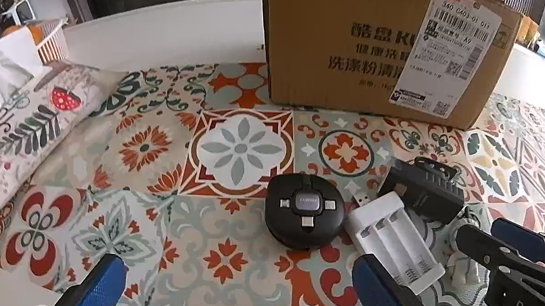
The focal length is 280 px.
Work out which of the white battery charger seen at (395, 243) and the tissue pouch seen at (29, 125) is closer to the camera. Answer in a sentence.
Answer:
In the comparison between the white battery charger seen at (395, 243) and the tissue pouch seen at (29, 125), the closer to the camera is the white battery charger.
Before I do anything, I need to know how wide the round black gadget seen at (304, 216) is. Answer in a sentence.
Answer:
The estimated width of the round black gadget seen at (304, 216) is 0.054 m.
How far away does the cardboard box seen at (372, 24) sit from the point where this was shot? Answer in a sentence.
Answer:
From the lens, the cardboard box seen at (372, 24) is about 0.172 m away.
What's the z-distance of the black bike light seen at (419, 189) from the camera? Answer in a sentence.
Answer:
The black bike light seen at (419, 189) has a depth from the camera of 0.173 m.
